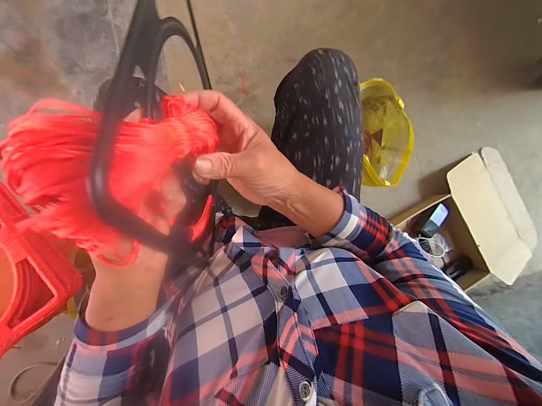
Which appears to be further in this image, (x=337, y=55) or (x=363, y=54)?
(x=363, y=54)

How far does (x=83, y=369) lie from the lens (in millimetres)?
240

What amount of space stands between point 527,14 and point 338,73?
3.447 feet

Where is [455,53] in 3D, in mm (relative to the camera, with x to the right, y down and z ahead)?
(669, -545, 843)

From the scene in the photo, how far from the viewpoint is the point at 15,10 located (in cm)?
72.6

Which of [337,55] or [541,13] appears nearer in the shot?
[337,55]

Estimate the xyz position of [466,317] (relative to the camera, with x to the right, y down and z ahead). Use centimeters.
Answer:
(18.7, 11.0, 22.3)

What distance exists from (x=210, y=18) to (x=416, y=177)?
0.917 metres

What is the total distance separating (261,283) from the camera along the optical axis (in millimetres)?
294

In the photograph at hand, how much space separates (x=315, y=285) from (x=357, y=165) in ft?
0.817

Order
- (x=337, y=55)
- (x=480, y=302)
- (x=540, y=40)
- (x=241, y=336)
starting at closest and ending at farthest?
(x=241, y=336), (x=337, y=55), (x=480, y=302), (x=540, y=40)

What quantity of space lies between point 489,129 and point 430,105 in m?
0.226

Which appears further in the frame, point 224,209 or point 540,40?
point 540,40

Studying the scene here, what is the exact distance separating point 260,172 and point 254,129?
1.85 inches

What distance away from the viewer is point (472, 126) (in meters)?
0.850

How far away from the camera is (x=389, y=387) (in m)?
0.177

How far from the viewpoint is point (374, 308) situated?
0.239 meters

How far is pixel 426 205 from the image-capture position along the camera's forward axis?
81.3 centimetres

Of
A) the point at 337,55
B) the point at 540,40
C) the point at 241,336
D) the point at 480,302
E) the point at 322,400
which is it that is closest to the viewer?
the point at 322,400

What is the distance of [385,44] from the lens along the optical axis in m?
0.827

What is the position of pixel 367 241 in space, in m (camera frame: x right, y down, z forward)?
(0.133, 0.054, 0.322)

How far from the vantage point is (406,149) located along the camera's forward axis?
64.8 cm

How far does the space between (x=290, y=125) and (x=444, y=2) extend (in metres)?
0.993
